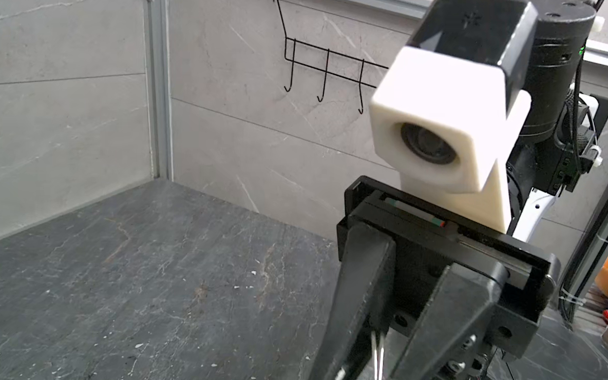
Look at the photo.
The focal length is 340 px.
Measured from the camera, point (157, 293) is 24.0 in away.
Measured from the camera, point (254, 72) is 32.3 in away.
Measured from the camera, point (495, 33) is 3.3 in away.
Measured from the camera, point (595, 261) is 22.7 in away.
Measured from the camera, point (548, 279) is 4.6 in away.
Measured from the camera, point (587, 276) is 23.4 in away.
